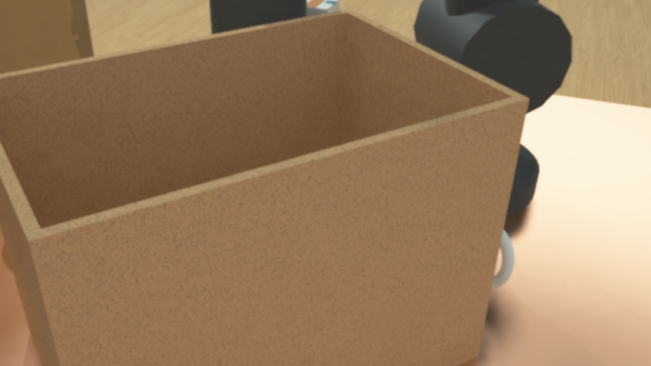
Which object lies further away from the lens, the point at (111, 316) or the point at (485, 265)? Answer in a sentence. In this photo, of the point at (111, 316) and the point at (485, 265), the more distant one is the point at (485, 265).
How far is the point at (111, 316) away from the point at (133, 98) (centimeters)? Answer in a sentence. The segment joining the point at (111, 316) and the point at (133, 98) has a length of 21.0 centimeters.
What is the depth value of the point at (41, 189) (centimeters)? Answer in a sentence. From the lens, the point at (41, 189) is about 50.4 centimeters away.
